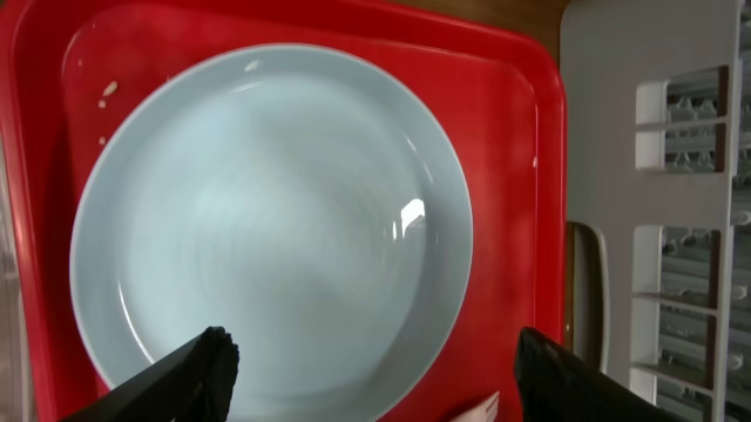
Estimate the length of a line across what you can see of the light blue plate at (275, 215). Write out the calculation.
Physical span ≈ 18.3 cm
Edge pixels: (89, 182), (466, 284)
Span in pixels = √((466 − 89)² + (284 − 182)²) = 391 px
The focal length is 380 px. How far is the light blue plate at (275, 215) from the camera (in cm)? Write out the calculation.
Distance = focal length × physical span ÷ span in pixels = 380 × 18.3 ÷ 391 = 17.8 cm
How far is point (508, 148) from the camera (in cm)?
26.1
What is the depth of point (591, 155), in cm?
27.4
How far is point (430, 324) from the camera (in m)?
0.218
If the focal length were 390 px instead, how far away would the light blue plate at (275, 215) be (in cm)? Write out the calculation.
Distance = focal length × physical span ÷ span in pixels = 390 × 18.3 ÷ 391 = 18.3 cm
